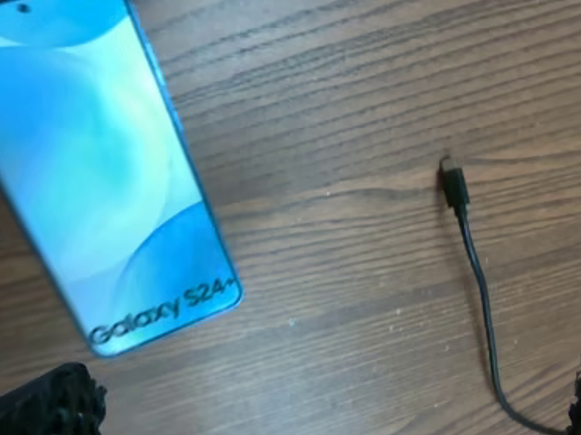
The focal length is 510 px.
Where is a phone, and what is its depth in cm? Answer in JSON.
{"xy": [39, 55], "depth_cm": 19.5}
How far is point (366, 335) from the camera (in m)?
0.298
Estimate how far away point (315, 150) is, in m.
0.256
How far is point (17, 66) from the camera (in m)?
0.194
